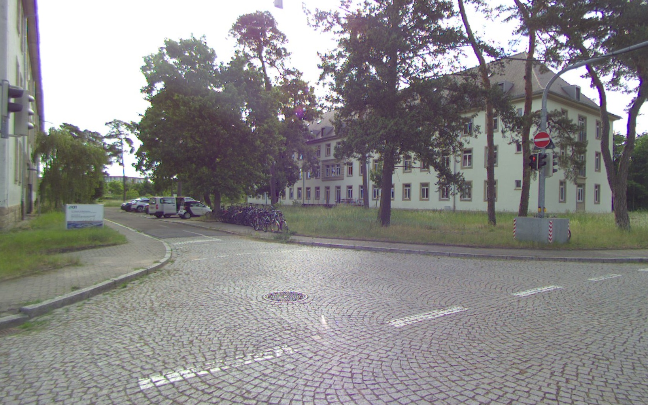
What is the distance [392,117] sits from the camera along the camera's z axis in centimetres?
1517

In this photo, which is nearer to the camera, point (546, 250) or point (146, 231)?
point (546, 250)

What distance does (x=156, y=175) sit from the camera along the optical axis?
51460 mm

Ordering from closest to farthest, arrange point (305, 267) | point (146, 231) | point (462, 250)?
1. point (305, 267)
2. point (462, 250)
3. point (146, 231)

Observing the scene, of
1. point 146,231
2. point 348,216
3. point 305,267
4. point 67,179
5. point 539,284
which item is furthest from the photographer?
point 67,179

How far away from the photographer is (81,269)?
7945 mm

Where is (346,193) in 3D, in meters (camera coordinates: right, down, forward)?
(3.62, -1.30, 61.65)

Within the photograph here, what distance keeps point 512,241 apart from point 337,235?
6555mm

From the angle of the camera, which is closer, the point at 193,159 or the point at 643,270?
the point at 643,270

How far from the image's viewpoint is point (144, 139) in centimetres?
2494

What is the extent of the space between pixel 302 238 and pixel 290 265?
6127 millimetres

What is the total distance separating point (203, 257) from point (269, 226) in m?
9.11

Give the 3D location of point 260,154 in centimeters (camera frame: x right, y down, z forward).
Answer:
(-468, -342, 2849)

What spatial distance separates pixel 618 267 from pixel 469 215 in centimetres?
2145

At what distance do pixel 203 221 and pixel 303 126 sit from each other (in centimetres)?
4314

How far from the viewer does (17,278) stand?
699 centimetres

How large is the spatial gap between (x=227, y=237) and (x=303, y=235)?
125 inches

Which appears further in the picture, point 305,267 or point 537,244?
point 537,244

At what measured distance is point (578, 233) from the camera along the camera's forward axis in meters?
16.6

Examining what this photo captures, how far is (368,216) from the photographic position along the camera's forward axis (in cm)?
2244

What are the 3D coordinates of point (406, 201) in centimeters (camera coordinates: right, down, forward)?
(1075, -11, 5117)

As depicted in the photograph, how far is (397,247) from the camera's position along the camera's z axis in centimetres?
1325

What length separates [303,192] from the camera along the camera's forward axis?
7137 centimetres
